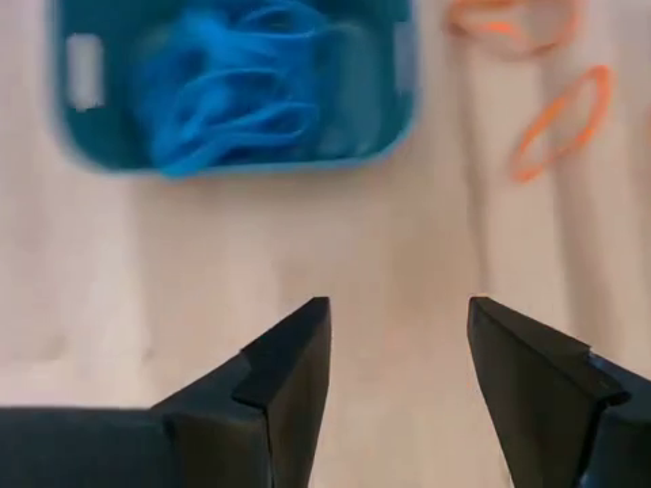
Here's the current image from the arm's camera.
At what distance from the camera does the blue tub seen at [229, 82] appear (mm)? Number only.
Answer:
217
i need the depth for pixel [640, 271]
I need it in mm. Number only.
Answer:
231
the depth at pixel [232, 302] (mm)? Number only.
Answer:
247
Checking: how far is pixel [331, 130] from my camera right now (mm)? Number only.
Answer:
242
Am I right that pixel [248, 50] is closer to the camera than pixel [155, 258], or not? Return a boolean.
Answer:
True
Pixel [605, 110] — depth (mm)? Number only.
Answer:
235
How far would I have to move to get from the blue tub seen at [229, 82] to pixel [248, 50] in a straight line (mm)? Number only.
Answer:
17
